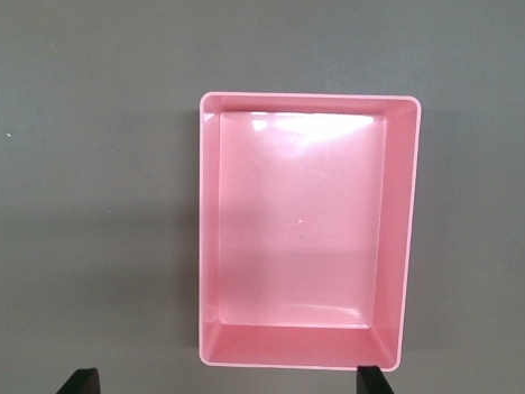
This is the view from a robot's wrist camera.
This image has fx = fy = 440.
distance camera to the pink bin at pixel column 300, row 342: 575 mm
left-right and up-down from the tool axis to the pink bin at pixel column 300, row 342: Right: 71 mm; down: 155 mm
